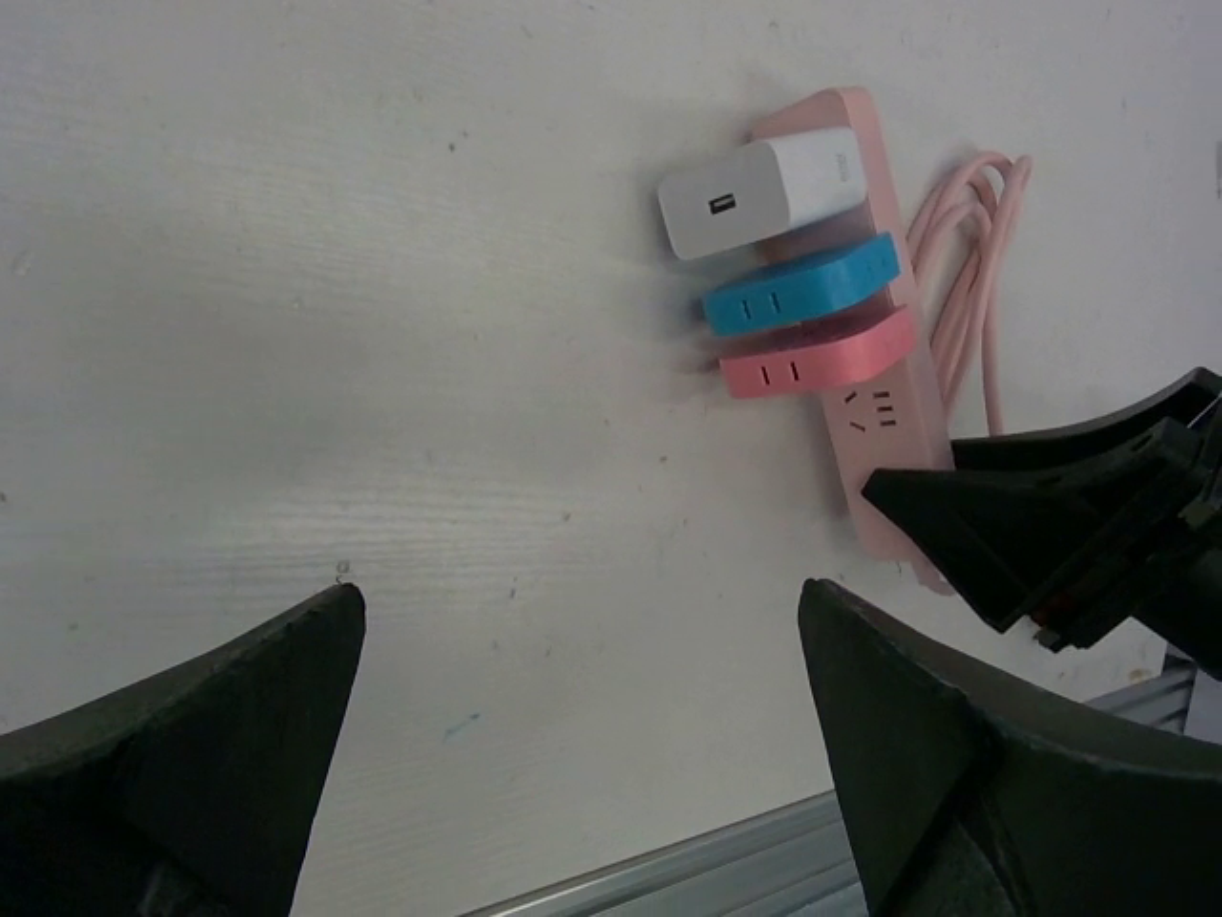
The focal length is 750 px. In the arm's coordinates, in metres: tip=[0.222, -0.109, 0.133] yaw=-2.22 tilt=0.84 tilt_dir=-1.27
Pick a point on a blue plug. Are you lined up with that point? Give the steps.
Blue plug: at (797, 289)
Spot straight below the gripper: (390, 478)
Error right in the picture ≈ 0.129 m
Error up in the picture ≈ 0.064 m
Picture right, in the arm's axes = (cos(yaw), sin(yaw)) = (cos(-2.22), sin(-2.22)) = (-0.605, -0.797)
Picture up, in the arm's axes = (-sin(yaw), cos(yaw)) = (0.797, -0.605)
Move = error right · picture right + error up · picture up = 0.129 · (-0.605, -0.797) + 0.064 · (0.797, -0.605) = (-0.027, -0.142) m
New position = tip + move = (0.222, -0.109) + (-0.027, -0.142) = (0.195, -0.251) m
Distance to move = √((-0.027)² + (-0.142)²) = 0.145 m
Lined up (within 0.02 m)? 0.145 ≥ 0.02, so no
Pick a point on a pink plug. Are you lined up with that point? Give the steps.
Pink plug: at (812, 354)
Spot straight below the gripper: (390, 478)
Error right in the picture ≈ 0.138 m
Error up in the picture ≈ 0.041 m
Picture right, in the arm's axes = (cos(yaw), sin(yaw)) = (cos(-2.22), sin(-2.22)) = (-0.605, -0.797)
Picture up, in the arm's axes = (-sin(yaw), cos(yaw)) = (0.797, -0.605)
Move = error right · picture right + error up · picture up = 0.138 · (-0.605, -0.797) + 0.041 · (0.797, -0.605) = (-0.051, -0.135) m
New position = tip + move = (0.222, -0.109) + (-0.051, -0.135) = (0.171, -0.244) m
Distance to move = √((-0.051)² + (-0.135)²) = 0.144 m
Lined up (within 0.02 m)? 0.144 ≥ 0.02, so no
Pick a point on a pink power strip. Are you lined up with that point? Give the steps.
Pink power strip: at (884, 417)
Spot straight below the gripper: (390, 478)
Error right in the picture ≈ 0.195 m
Error up in the picture ≈ 0.013 m
Picture right, in the arm's axes = (cos(yaw), sin(yaw)) = (cos(-2.22), sin(-2.22)) = (-0.605, -0.797)
Picture up, in the arm's axes = (-sin(yaw), cos(yaw)) = (0.797, -0.605)
Move = error right · picture right + error up · picture up = 0.195 · (-0.605, -0.797) + 0.013 · (0.797, -0.605) = (-0.108, -0.163) m
New position = tip + move = (0.222, -0.109) + (-0.108, -0.163) = (0.114, -0.272) m
Distance to move = √((-0.108)² + (-0.163)²) = 0.196 m
Lined up (within 0.02 m)? 0.196 ≥ 0.02, so no
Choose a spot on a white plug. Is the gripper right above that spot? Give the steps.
White plug: at (758, 195)
Spot straight below the gripper: (390, 478)
Error right in the picture ≈ 0.116 m
Error up in the picture ≈ 0.095 m
Picture right, in the arm's axes = (cos(yaw), sin(yaw)) = (cos(-2.22), sin(-2.22)) = (-0.605, -0.797)
Picture up, in the arm's axes = (-sin(yaw), cos(yaw)) = (0.797, -0.605)
Move = error right · picture right + error up · picture up = 0.116 · (-0.605, -0.797) + 0.095 · (0.797, -0.605) = (0.006, -0.150) m
New position = tip + move = (0.222, -0.109) + (0.006, -0.150) = (0.228, -0.259) m
Distance to move = √(0.006² + (-0.150)²) = 0.150 m
Lined up (within 0.02 m)? 0.150 ≥ 0.02, so no
